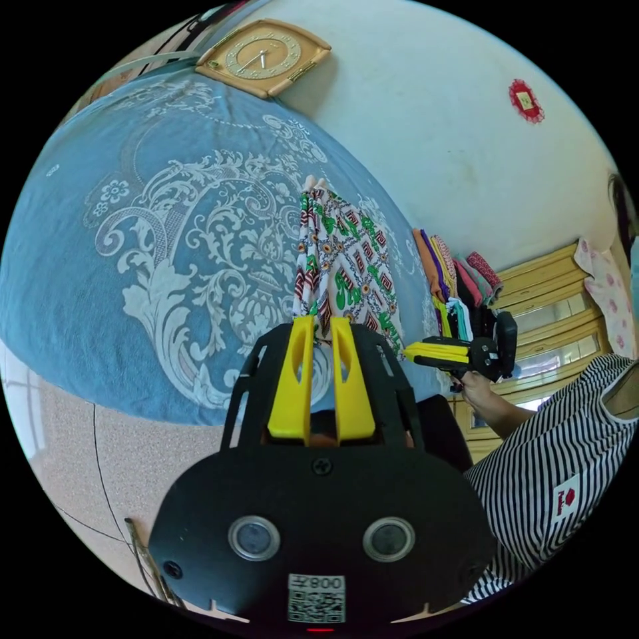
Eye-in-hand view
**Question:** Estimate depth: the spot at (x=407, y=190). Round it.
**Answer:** about 98 cm

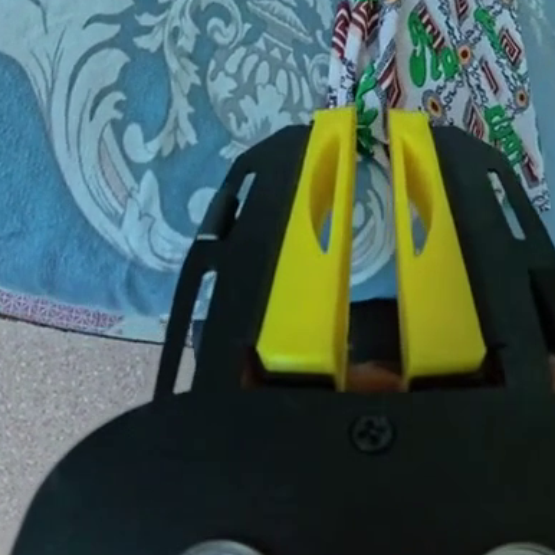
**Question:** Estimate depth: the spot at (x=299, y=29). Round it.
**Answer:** about 25 cm

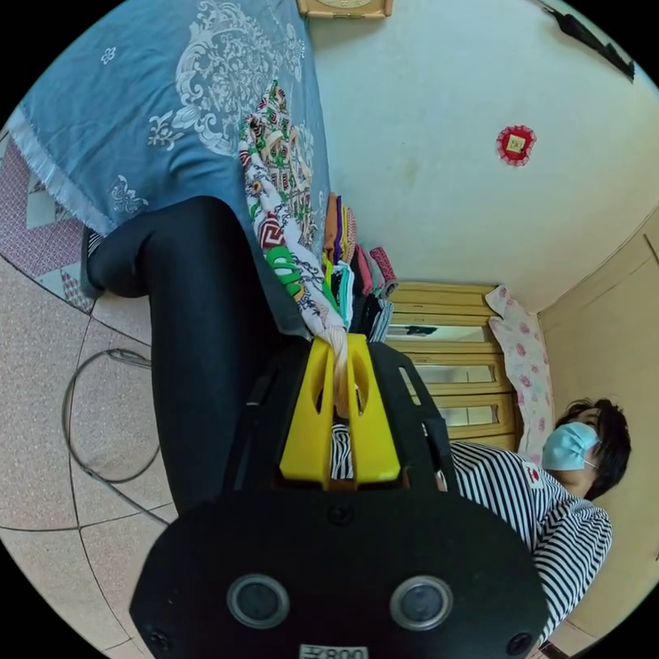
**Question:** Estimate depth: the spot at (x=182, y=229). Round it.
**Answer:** about 27 cm

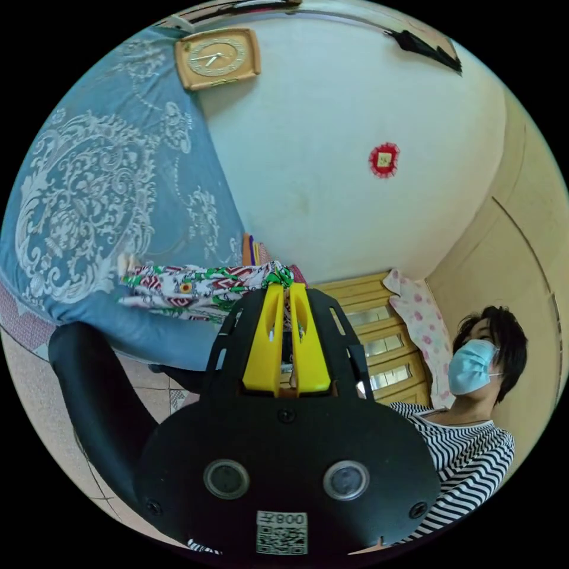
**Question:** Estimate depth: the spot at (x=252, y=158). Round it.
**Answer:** about 96 cm

